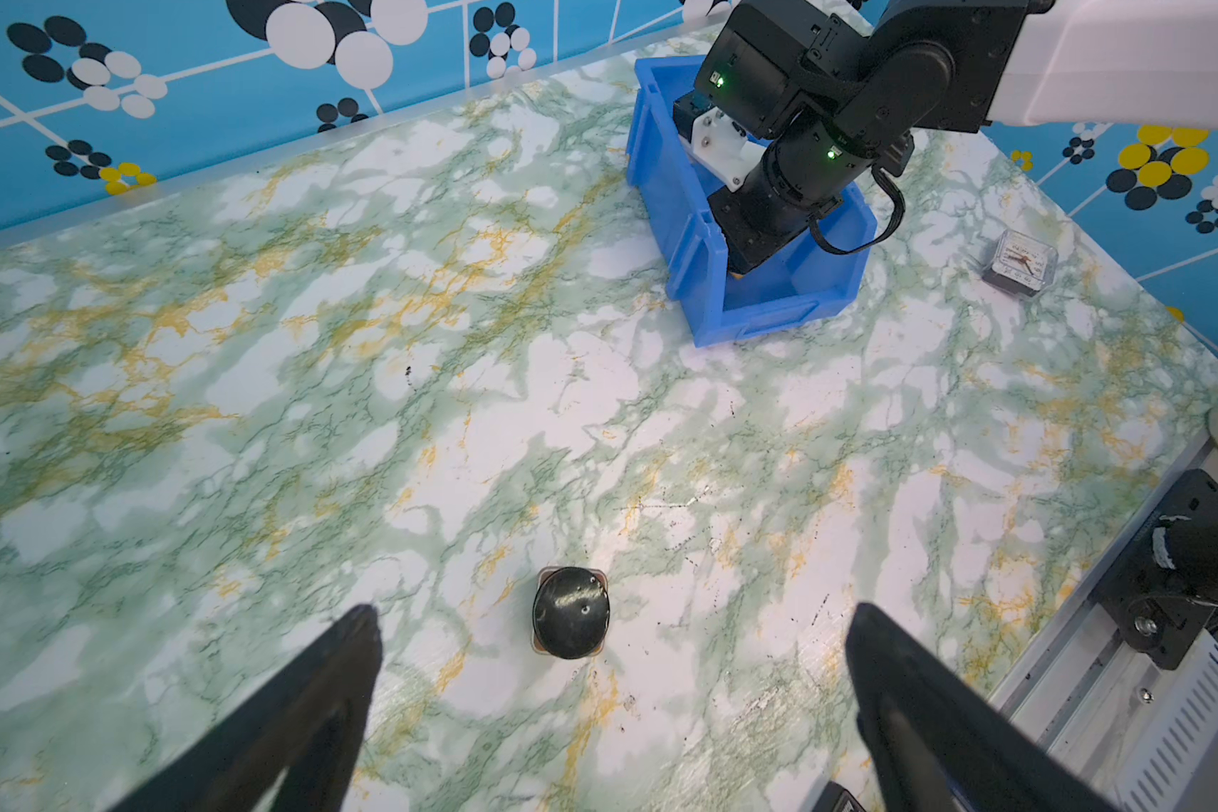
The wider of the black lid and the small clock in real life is the small clock.
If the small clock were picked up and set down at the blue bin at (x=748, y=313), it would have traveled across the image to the left.
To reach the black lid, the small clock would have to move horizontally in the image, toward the left.
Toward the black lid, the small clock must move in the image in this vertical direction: down.
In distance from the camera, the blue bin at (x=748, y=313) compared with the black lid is farther.
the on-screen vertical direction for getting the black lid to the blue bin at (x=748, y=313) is up
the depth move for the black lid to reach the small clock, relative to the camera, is farther
